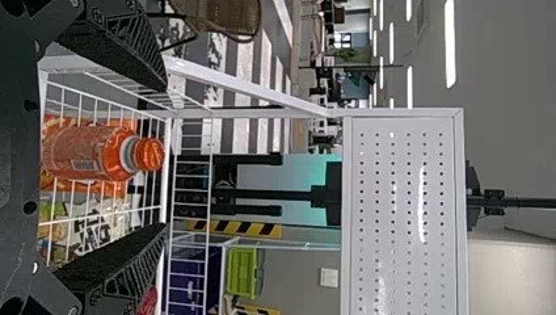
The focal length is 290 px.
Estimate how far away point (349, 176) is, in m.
0.51
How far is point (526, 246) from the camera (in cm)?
178.5
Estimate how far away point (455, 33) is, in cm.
363.0
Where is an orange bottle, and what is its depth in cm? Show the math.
Pixel: (91, 152)
Edge pixels: (103, 126), (103, 179)
Apparent size = 179 - 126 = 53 px
Actual size: about 6.1 cm
Distance = focal length * actual size / apparent size = 290 * 6.1 / 53 = 33.4 cm
